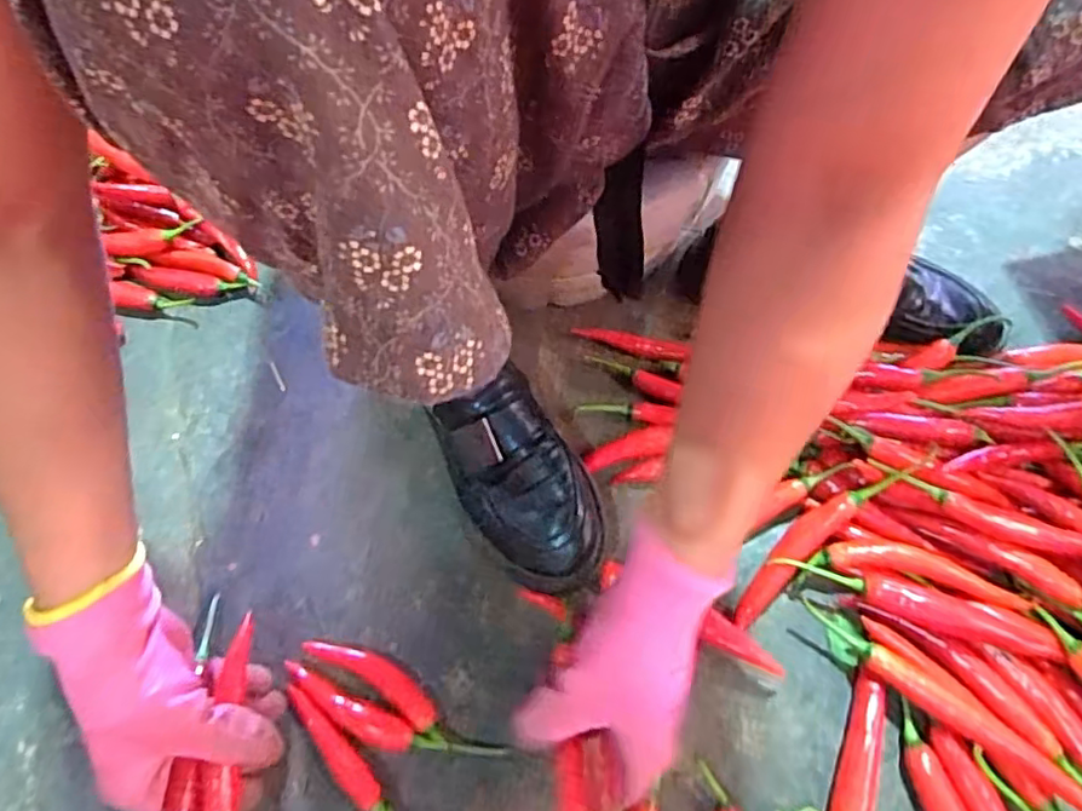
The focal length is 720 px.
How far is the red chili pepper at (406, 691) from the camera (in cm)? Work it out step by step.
Opposite edges: (304, 643), (508, 755)
Real span: about 14.4 cm
Span in pixels = sqrt((508 - 304)^2 + (755 - 643)^2) = 233 px
Distance = focal length * real span / span in pixels = 720 * 14.4 / 233 = 44.5 cm
